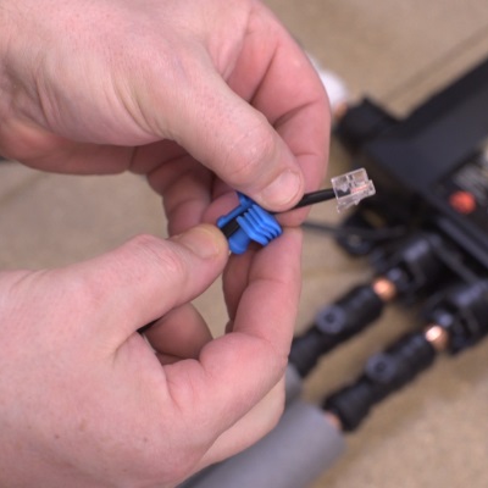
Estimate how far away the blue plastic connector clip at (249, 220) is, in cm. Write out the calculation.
Edges: (225, 214), (266, 245)
True span ≈ 3.0 cm
Span in the image = √((266 - 225)² + (245 - 214)²) = 51 px
Focal length ≈ 790 px
Depth = focal length · true span / span in the image = 790 · 3.0 / 51 = 46.5 cm
